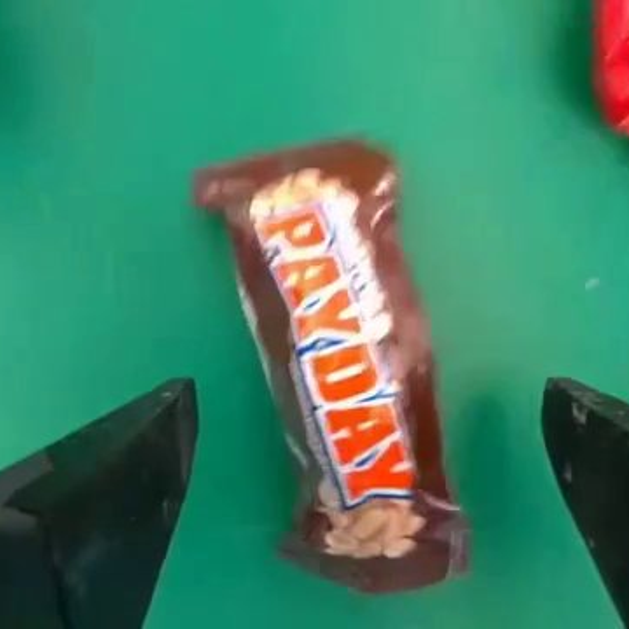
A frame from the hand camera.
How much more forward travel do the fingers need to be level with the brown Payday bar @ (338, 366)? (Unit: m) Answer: 0.007 m.
